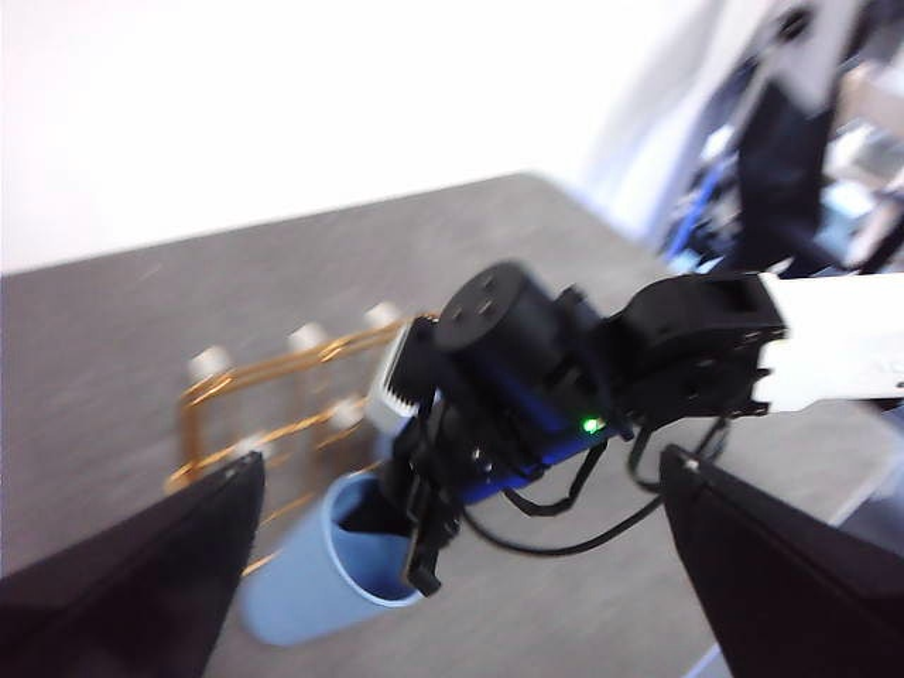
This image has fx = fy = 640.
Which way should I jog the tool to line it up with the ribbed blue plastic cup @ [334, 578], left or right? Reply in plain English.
Measured against the claw, the ribbed blue plastic cup @ [334, 578] lies left.
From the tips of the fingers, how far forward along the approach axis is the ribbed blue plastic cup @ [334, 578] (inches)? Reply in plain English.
Along the gripper's pointing direction, the ribbed blue plastic cup @ [334, 578] lies ahead of the fingertips by 8.1 in.
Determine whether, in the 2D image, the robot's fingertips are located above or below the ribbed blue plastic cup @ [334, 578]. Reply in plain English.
The robot's fingertips appear above the ribbed blue plastic cup @ [334, 578] in the 2D image.
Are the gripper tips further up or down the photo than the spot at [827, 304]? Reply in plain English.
The gripper tips are further down in the photo.
